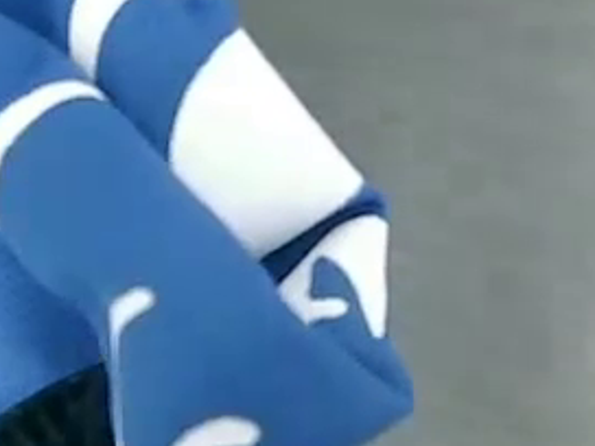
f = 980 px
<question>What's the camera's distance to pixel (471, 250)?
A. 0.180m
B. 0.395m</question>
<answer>A.</answer>
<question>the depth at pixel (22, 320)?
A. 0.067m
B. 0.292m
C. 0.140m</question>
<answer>C.</answer>
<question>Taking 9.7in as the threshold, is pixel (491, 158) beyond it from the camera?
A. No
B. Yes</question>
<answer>A.</answer>
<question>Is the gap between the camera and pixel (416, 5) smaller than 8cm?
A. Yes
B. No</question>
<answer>B.</answer>
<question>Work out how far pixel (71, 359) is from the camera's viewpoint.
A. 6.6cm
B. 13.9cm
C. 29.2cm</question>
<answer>B.</answer>
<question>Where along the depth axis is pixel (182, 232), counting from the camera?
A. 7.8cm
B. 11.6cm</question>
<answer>B.</answer>
